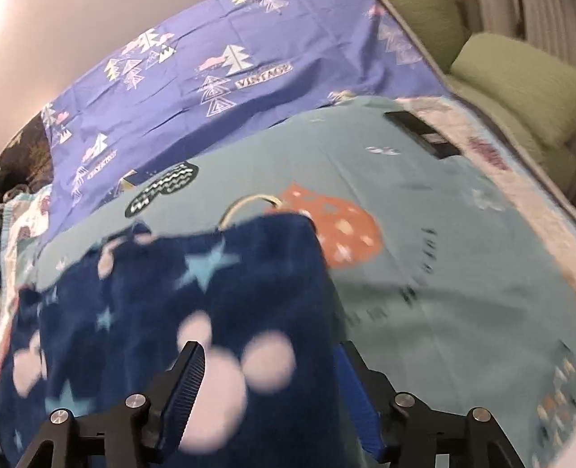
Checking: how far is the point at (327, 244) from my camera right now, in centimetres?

25.6

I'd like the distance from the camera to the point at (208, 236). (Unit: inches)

9.8

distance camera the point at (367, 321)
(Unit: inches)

7.6

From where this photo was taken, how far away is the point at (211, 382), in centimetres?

14.0

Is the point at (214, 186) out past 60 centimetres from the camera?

No

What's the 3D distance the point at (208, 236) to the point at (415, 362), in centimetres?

20.4

